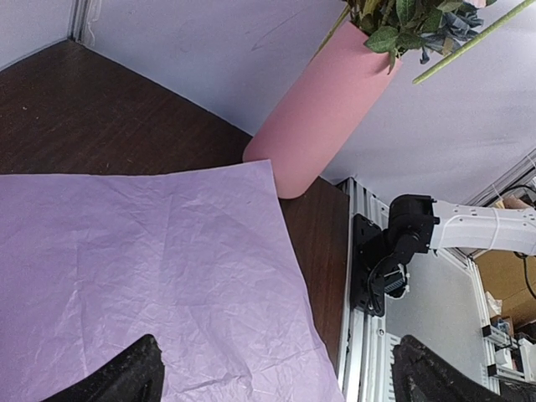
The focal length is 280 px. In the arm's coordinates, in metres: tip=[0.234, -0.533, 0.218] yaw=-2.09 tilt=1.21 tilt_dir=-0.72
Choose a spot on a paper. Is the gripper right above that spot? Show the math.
Paper: at (181, 257)
Where the gripper would land: (179, 387)
Gap right in the picture ≈ -0.024 m
Gap up in the picture ≈ 0.142 m
Picture right, in the arm's axes = (cos(yaw), sin(yaw)) = (cos(-2.09), sin(-2.09)) = (-0.496, -0.868)
Picture up, in the arm's axes = (-sin(yaw), cos(yaw)) = (0.868, -0.496)
Move = gap right × picture right + gap up × picture up = -0.024 × (-0.496, -0.868) + 0.142 × (0.868, -0.496) = (0.135, -0.050) m
Target = tip + move = (0.234, -0.533) + (0.135, -0.050) = (0.369, -0.583) m
Length of the move = √(0.135² + (-0.050)²) = 0.144 m
Lined up (within 0.02 m)? 0.144 ≥ 0.02, so no
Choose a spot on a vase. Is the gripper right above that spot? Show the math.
Vase: at (327, 104)
Where the gripper would land: (179, 387)
Gap right in the picture ≈ 0.074 m
Gap up in the picture ≈ 0.290 m
Picture right, in the arm's axes = (cos(yaw), sin(yaw)) = (cos(-2.09), sin(-2.09)) = (-0.496, -0.868)
Picture up, in the arm's axes = (-sin(yaw), cos(yaw)) = (0.868, -0.496)
Move = gap right × picture right + gap up × picture up = 0.074 × (-0.496, -0.868) + 0.290 × (0.868, -0.496) = (0.215, -0.208) m
Target = tip + move = (0.234, -0.533) + (0.215, -0.208) = (0.449, -0.741) m
Length of the move = √(0.215² + (-0.208)²) = 0.299 m
Lined up (within 0.02 m)? 0.299 ≥ 0.02, so no
